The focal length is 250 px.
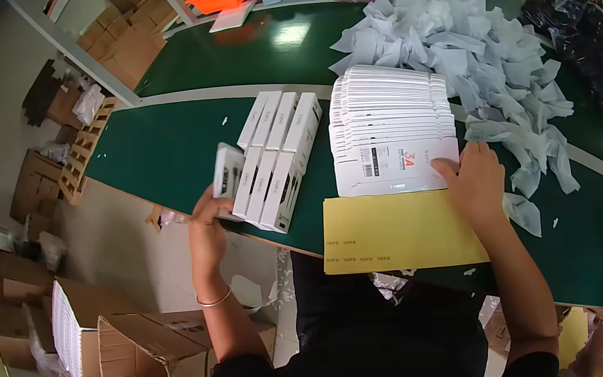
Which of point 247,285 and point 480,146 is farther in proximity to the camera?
point 247,285

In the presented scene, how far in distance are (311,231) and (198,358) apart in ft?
1.617

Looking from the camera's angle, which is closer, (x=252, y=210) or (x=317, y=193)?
(x=252, y=210)

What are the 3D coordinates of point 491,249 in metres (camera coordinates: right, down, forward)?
(0.254, 0.078, 0.259)

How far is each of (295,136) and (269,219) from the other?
141 millimetres

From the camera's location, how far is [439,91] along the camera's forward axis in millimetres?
359

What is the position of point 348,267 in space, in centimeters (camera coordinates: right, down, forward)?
(7.1, 12.1, 36.8)

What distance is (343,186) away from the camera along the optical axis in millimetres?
407

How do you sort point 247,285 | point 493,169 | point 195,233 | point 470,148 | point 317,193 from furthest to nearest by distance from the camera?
point 247,285 > point 317,193 > point 195,233 > point 470,148 > point 493,169

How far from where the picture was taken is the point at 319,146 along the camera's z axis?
1.486ft

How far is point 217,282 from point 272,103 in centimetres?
33.0

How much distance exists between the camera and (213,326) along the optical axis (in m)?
0.373

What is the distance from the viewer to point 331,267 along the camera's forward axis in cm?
37.5

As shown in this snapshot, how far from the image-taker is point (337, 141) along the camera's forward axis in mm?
418

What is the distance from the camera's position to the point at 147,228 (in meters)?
1.532

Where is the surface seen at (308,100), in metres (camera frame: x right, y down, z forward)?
(0.010, -0.155, 0.424)

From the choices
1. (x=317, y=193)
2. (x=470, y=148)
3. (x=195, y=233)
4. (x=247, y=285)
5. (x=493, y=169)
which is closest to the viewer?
(x=493, y=169)

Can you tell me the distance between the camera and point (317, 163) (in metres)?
0.443

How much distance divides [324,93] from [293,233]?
11.20 inches

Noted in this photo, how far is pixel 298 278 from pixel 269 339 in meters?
0.596

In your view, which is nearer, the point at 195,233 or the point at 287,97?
the point at 195,233

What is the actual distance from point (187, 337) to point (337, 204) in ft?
2.111

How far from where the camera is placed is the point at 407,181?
37.7 centimetres
